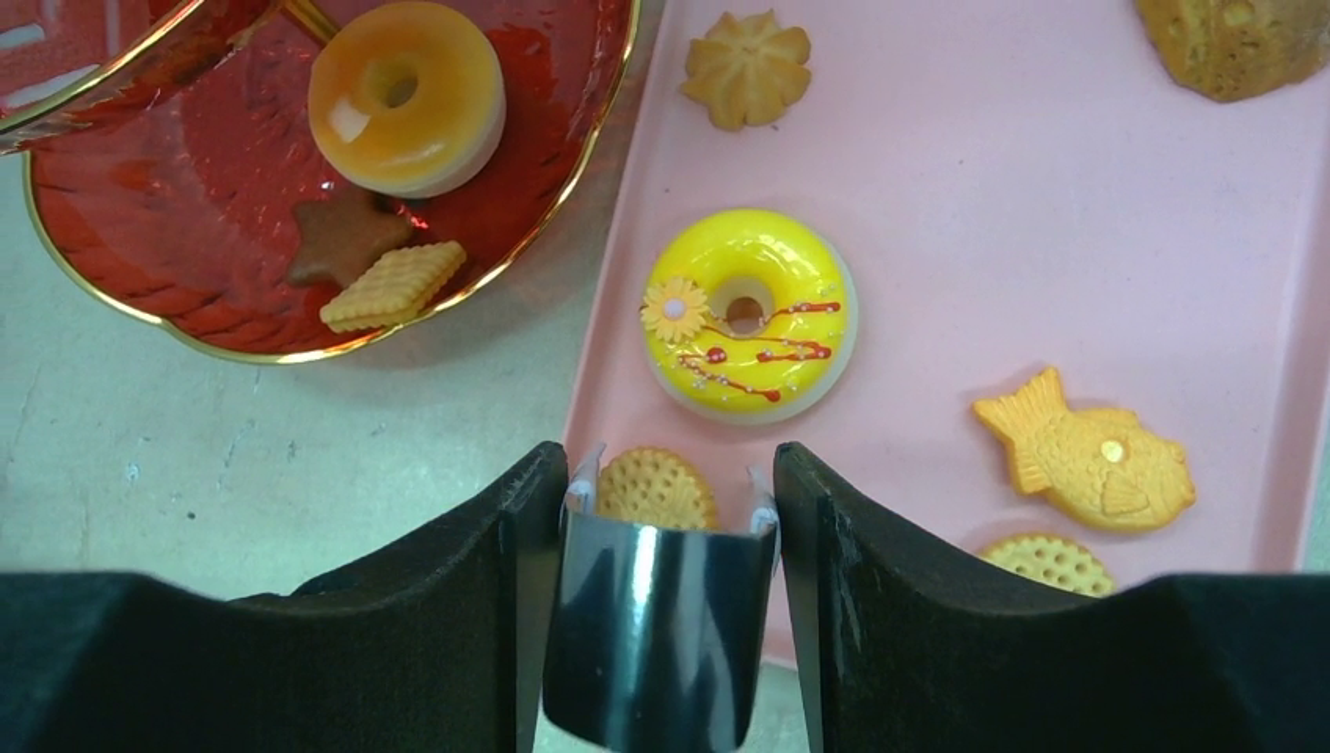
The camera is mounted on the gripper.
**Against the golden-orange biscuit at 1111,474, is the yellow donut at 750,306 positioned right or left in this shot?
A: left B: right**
A: left

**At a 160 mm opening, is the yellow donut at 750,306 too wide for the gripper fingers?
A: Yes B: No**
B: No

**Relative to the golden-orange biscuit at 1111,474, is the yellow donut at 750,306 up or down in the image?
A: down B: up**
B: up

